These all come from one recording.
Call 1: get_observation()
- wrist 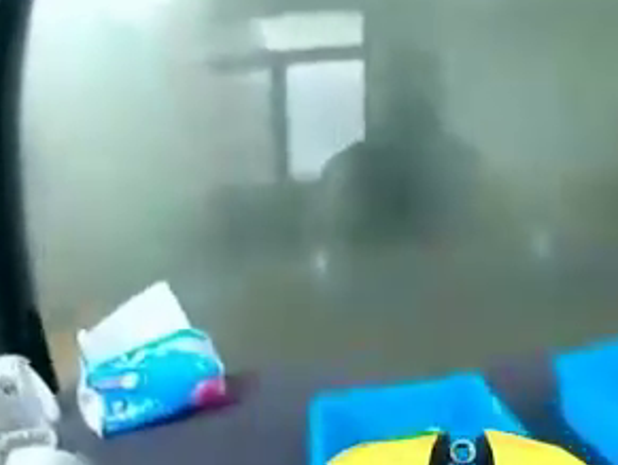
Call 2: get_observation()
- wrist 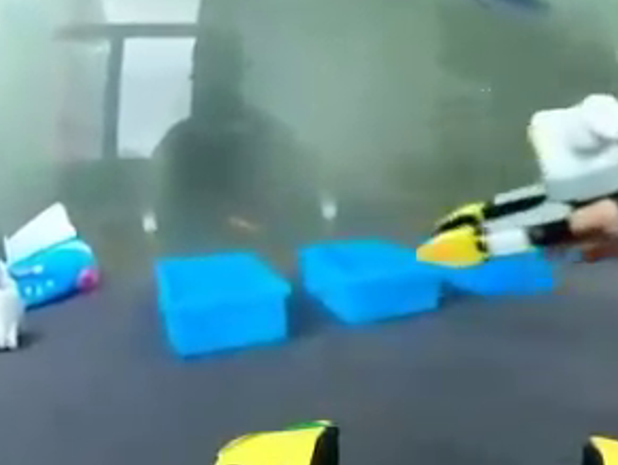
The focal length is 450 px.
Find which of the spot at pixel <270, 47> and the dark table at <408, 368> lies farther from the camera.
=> spot at pixel <270, 47>
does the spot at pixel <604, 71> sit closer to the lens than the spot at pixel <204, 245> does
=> No
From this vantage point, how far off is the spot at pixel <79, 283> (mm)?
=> 559
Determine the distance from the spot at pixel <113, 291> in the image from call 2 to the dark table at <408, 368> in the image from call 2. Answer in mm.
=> 447
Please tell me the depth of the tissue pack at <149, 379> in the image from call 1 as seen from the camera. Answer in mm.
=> 379
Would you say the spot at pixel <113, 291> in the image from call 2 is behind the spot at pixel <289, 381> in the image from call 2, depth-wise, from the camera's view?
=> Yes
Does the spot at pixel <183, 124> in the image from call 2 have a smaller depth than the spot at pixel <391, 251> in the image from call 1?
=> No
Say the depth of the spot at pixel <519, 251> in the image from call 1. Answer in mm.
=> 439
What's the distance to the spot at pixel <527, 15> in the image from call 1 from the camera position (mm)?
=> 406
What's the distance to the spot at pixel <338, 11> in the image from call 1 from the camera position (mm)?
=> 429
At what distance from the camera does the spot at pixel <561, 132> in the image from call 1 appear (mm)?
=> 418
